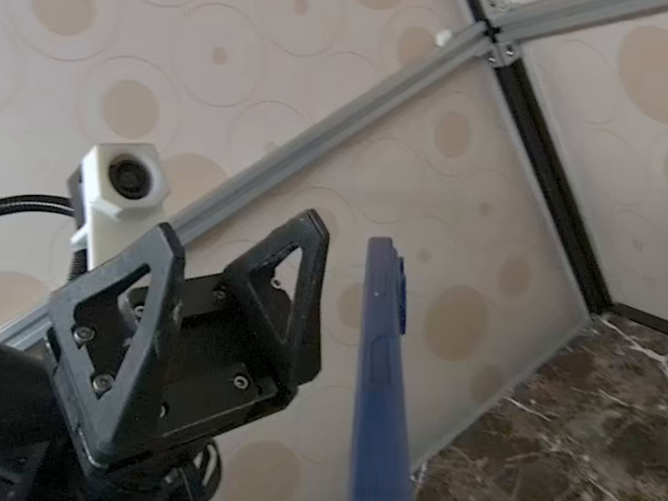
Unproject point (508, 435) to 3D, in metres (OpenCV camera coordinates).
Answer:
(0.229, 0.225, 0.770)

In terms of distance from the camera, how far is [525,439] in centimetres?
74.8

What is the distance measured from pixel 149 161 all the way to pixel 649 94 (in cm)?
55.6

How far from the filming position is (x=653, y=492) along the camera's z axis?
59.5 cm

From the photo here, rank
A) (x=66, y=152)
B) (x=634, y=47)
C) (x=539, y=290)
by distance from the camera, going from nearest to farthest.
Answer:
(x=634, y=47), (x=66, y=152), (x=539, y=290)

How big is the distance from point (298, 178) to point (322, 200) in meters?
0.041

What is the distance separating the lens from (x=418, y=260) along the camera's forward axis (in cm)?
82.9

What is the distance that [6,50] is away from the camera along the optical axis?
642 millimetres

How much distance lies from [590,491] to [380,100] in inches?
19.07

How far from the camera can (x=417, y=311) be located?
84.1cm

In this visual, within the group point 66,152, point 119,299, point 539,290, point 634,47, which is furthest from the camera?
point 539,290

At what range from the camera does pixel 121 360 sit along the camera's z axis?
0.802 feet

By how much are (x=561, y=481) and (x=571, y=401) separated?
4.77 inches

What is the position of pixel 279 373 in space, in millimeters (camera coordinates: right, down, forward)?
(-25, 55, 293)

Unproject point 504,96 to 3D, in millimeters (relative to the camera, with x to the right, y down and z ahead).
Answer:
(236, -197, 824)

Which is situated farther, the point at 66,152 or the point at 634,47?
the point at 66,152

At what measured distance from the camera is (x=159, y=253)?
0.714ft

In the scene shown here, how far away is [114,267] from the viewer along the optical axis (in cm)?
23.3

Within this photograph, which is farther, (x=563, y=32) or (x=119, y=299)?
(x=563, y=32)

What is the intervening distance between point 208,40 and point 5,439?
500mm

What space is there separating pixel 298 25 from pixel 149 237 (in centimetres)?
56.1

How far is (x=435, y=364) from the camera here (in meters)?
0.863
